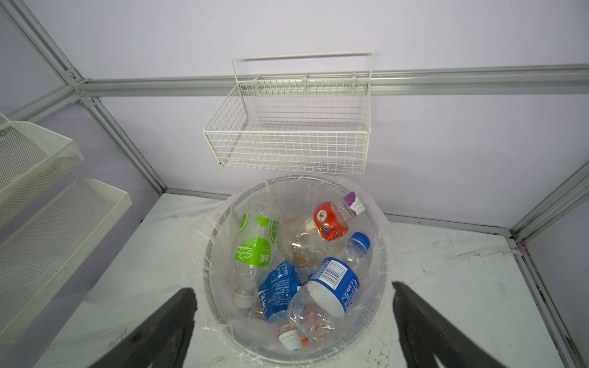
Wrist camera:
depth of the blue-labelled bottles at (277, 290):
32 centimeters.
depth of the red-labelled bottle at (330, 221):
31 centimeters.
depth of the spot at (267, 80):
42 centimeters.
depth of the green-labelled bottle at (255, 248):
34 centimeters.
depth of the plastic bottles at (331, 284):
26 centimeters.
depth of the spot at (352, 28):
34 centimeters.
